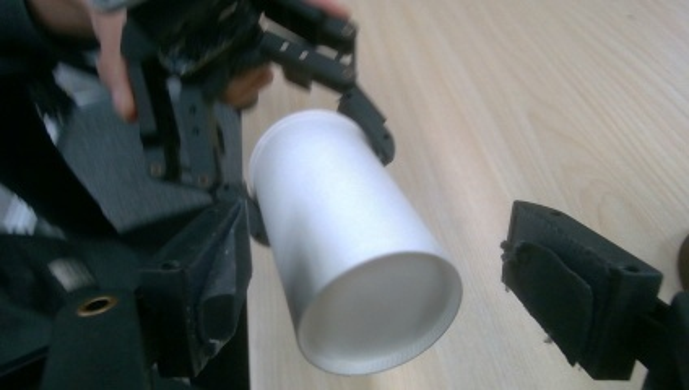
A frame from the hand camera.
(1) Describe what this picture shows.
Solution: A white cup is held at a tilt by a dark mechanical gripper near a light wood-grain table, with a hand behind it and dark gripper jaws in the foreground.
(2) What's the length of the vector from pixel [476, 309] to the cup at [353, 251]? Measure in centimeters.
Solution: 14.4cm
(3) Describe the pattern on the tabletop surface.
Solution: The tabletop has a light wood-grain pattern.
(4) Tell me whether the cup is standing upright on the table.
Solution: No, the cup is tilted and held by a dark mechanical gripper.
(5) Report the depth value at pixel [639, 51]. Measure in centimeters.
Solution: 32.2cm
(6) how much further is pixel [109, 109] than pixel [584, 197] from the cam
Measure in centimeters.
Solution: 96.5cm
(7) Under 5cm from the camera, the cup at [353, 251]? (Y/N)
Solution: N
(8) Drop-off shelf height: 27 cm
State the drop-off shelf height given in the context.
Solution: The drop-off shelf height is 27 cm.
